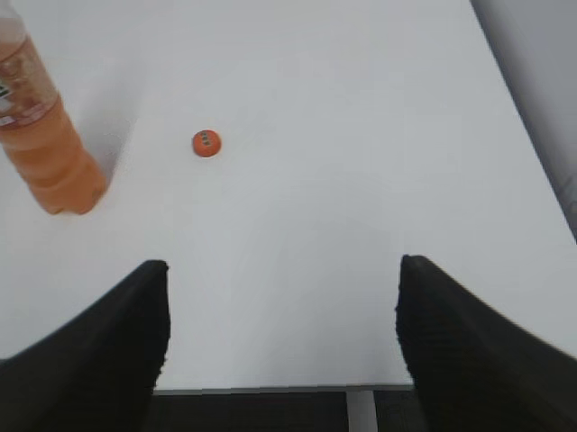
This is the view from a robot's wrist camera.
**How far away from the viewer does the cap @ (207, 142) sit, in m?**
0.463 meters

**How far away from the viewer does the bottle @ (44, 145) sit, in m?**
0.362 meters

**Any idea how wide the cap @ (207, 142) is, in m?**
0.030 meters

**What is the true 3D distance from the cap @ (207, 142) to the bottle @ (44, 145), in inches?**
6.0 inches

